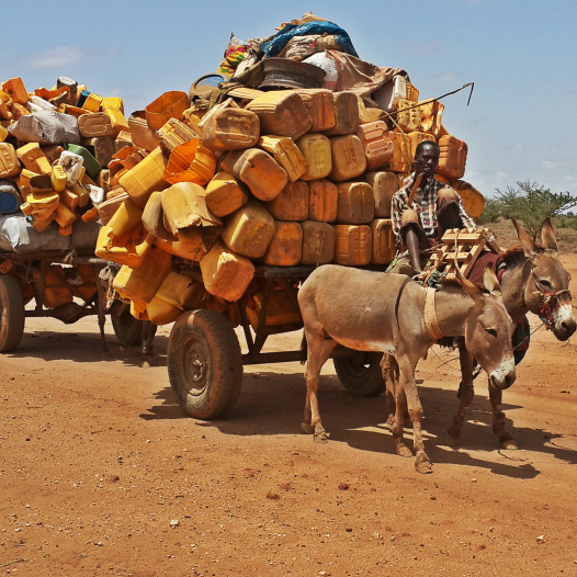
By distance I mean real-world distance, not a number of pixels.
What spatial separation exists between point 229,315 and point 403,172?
2.33 meters

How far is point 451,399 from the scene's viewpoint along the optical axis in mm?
9132

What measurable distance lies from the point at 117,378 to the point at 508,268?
18.0 ft

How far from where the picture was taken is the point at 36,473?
624 cm

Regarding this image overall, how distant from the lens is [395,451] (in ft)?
21.9

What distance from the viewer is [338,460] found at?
6387 mm

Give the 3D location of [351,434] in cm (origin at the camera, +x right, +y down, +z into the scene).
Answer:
(57, 133, 731)

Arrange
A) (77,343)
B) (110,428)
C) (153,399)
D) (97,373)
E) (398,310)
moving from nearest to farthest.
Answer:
(398,310), (110,428), (153,399), (97,373), (77,343)

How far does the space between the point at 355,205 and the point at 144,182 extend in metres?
2.12

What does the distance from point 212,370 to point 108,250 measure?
5.53 feet

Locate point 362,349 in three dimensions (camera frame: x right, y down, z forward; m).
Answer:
(0.63, 0.51, 6.78)

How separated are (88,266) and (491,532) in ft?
30.1

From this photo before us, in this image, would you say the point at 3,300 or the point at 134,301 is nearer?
the point at 134,301

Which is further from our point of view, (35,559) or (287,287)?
(287,287)

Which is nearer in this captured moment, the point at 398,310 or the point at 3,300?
the point at 398,310

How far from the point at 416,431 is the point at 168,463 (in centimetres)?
198

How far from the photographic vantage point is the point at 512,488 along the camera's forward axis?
5.67 metres

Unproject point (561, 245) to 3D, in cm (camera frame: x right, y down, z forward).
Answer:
(806, -128, 2360)

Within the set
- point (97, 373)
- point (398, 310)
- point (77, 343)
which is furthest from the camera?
point (77, 343)

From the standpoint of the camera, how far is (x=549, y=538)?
484 cm

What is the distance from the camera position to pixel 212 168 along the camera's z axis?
7.28 m

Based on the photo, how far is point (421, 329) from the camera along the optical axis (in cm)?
628

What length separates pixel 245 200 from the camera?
699 centimetres
